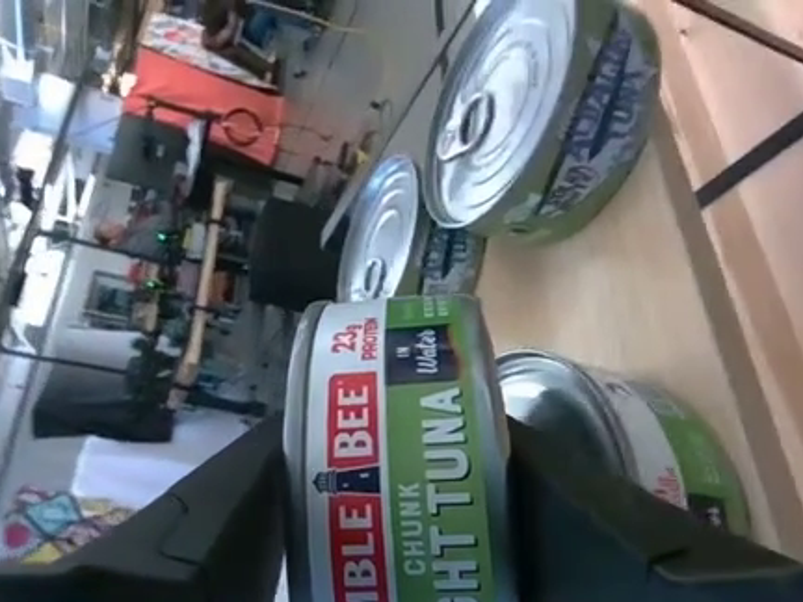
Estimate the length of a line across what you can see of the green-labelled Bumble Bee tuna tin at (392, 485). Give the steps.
Actual size ≈ 2.9 cm
Edge pixels: (298, 491), (506, 479)
Size in the image = √((506 - 298)² + (491 - 479)²) = 208 px
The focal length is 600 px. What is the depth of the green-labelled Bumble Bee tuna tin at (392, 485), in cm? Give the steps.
Distance = focal length × actual size / size in the image = 600 × 2.9 / 208 = 8.4 cm
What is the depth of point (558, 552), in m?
0.076
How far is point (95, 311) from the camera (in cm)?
410.8
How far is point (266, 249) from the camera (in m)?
3.545
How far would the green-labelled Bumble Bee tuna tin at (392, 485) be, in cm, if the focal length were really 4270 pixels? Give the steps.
Distance = focal length × actual size / size in the image = 4270 × 2.9 / 208 = 59.5 cm
